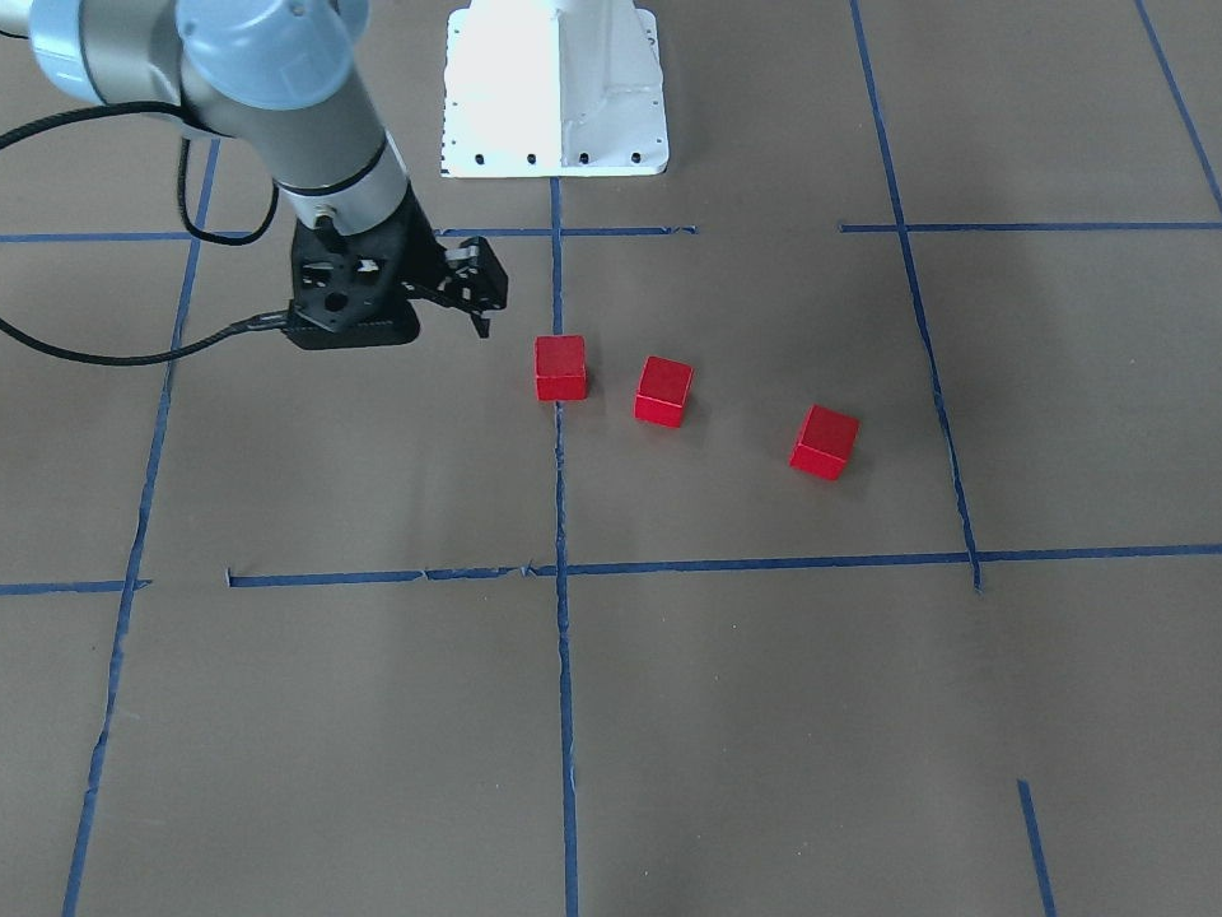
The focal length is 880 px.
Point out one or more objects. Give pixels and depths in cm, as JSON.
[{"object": "short horizontal blue tape", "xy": [50, 586], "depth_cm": 80.9}, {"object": "centre vertical blue tape", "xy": [568, 735], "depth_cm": 77.6}, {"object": "torn horizontal blue tape", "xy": [326, 578], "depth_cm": 82.0}, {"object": "wrinkled vertical blue tape", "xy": [910, 274], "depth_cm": 99.7}]
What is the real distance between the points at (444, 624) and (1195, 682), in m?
0.697
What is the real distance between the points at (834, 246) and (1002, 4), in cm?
49.1
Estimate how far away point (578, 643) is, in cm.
81.1
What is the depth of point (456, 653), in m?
0.803
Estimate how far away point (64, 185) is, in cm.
99.3
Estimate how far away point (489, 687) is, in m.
0.786
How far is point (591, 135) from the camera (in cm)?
103.1
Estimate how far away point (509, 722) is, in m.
0.777
